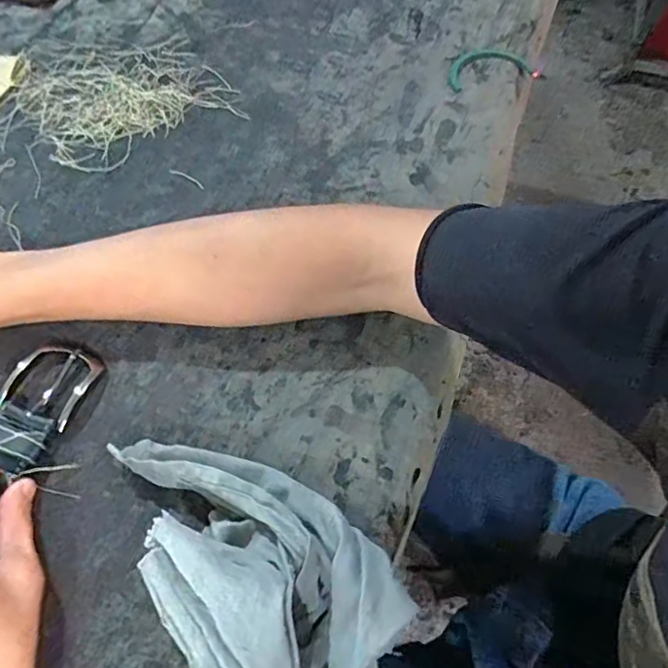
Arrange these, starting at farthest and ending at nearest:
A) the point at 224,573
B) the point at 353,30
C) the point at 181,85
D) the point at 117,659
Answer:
1. the point at 353,30
2. the point at 181,85
3. the point at 117,659
4. the point at 224,573

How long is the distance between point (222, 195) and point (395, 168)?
0.446ft

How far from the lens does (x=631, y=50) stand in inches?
80.31

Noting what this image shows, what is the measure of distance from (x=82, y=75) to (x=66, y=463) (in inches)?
13.81

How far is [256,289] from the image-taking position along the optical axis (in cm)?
31.3

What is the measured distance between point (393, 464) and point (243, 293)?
129 millimetres

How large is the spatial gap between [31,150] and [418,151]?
1.000ft

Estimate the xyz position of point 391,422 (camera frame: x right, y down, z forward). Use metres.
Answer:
(0.034, 0.052, 0.323)

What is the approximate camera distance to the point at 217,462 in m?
0.30

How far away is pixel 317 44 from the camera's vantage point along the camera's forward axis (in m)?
0.51

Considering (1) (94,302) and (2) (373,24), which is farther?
(2) (373,24)

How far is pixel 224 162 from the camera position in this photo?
43.0cm

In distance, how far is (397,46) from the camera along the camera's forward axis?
0.52m

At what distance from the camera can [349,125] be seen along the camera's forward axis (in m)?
0.46

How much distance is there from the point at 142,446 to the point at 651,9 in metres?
2.46

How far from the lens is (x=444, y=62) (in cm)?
49.7

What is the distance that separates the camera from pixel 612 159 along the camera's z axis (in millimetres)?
1711

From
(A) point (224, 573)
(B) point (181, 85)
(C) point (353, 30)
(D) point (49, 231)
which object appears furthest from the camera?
(C) point (353, 30)

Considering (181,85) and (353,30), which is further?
(353,30)

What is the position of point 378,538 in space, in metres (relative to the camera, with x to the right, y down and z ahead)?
(0.023, 0.107, 0.290)

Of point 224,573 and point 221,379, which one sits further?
point 221,379

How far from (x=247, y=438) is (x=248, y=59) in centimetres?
35.3

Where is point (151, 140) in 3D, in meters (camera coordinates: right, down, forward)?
(-0.145, -0.155, 0.441)
